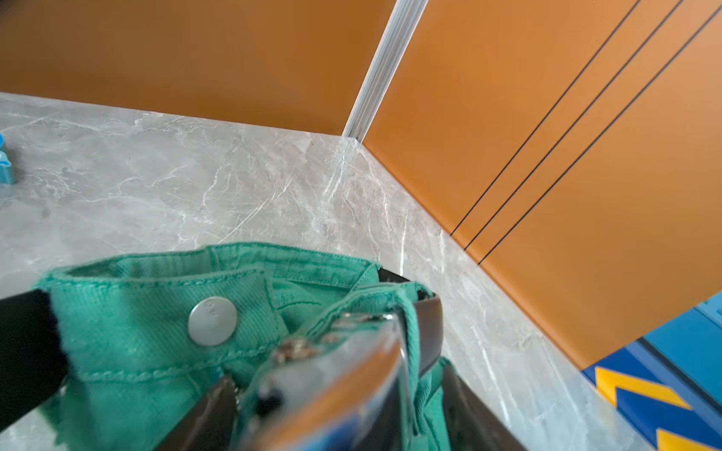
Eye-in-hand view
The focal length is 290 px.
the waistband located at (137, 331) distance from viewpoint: 3.9in
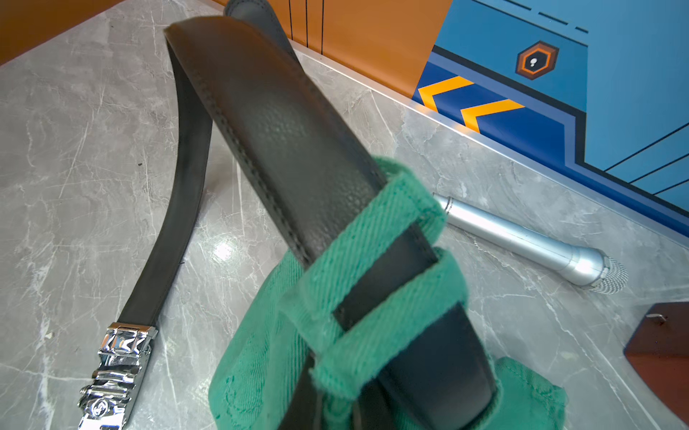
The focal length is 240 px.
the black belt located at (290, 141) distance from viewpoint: 2.8in
